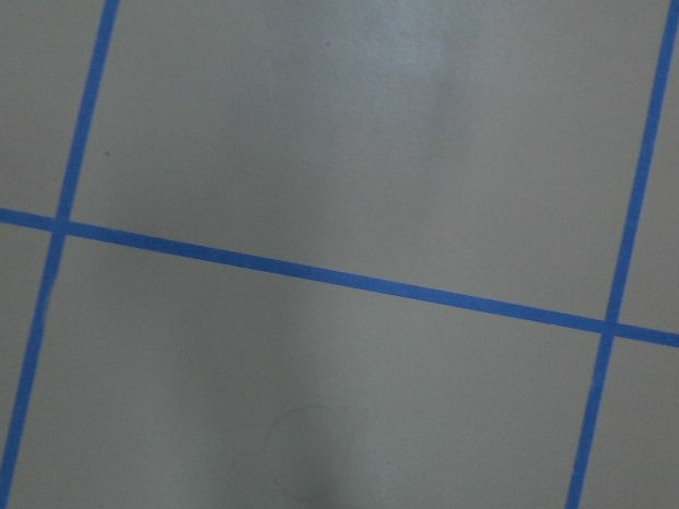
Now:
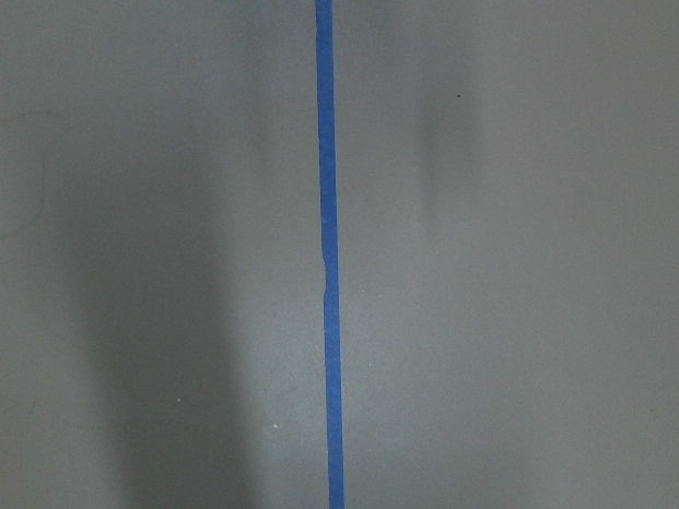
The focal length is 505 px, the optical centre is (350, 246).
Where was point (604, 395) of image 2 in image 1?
out of view
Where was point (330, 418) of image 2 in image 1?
out of view
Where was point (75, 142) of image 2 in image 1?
[383, 437]
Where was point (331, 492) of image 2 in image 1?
out of view
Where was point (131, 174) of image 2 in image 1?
[420, 471]
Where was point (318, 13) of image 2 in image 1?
[597, 375]
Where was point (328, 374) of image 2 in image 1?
out of view
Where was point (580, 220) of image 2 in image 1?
out of view
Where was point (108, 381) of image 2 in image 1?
out of view
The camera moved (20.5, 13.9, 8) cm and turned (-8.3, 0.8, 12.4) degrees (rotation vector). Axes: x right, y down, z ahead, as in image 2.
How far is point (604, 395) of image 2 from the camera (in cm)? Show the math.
Same point in image 1: out of view, so can't triangulate
Depth ≈ 34.4 cm
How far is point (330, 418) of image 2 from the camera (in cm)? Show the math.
Same point in image 1: out of view, so can't triangulate
Depth ≈ 33.3 cm
